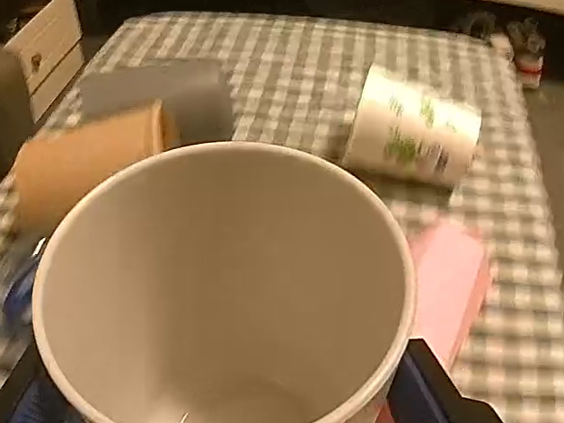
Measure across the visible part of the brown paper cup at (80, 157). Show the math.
Real size ~ 9.8 cm
Edge pixels: (18, 200), (161, 103)
Size in the image = sqrt((161 - 18)**2 + (200 - 103)**2) = 173 px
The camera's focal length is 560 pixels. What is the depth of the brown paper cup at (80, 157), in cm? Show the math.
Distance from the camera = focal length * real size / size in the image = 560 * 9.8 / 173 = 31.7 cm
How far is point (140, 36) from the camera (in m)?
0.53
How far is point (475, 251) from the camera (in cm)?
26.8
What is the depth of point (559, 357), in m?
0.27
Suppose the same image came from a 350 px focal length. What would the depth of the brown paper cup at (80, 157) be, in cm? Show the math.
Distance from the camera = focal length * real size / size in the image = 350 * 9.8 / 173 = 19.8 cm
